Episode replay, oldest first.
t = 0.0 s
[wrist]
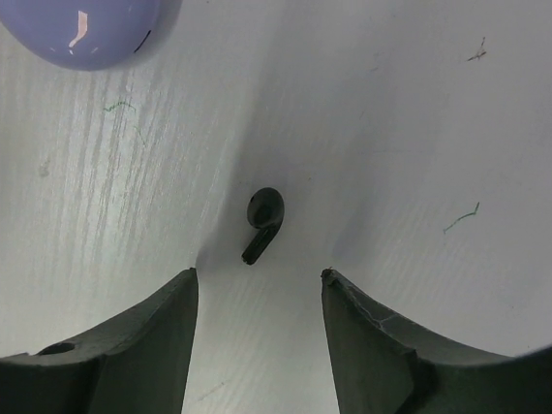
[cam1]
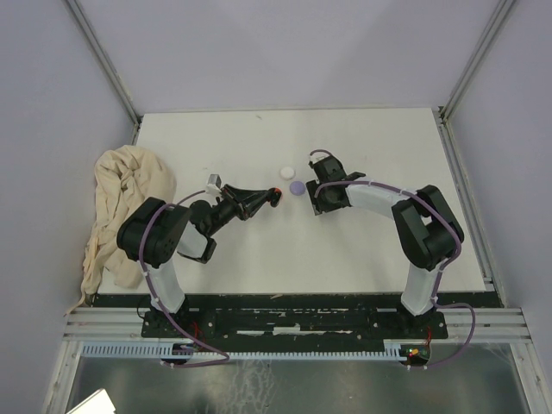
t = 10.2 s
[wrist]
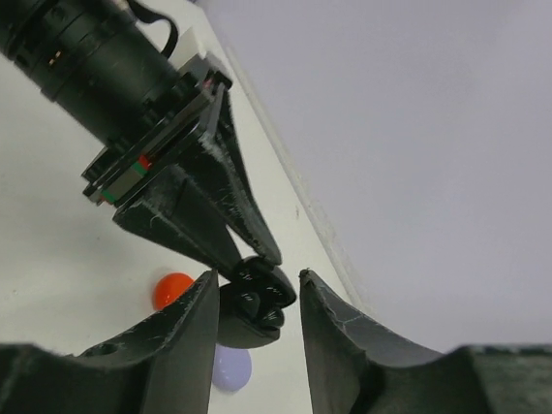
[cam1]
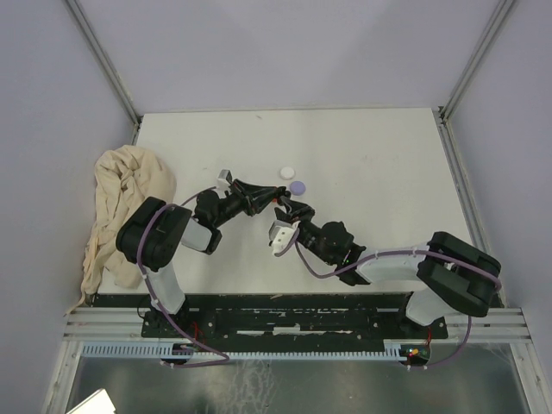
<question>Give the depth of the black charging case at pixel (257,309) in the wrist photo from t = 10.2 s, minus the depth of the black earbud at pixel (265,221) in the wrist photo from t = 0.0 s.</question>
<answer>61 mm</answer>
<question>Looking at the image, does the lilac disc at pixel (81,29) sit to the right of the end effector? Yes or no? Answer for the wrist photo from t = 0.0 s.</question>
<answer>No</answer>
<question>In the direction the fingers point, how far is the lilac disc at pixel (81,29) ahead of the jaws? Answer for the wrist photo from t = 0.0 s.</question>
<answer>32 mm</answer>
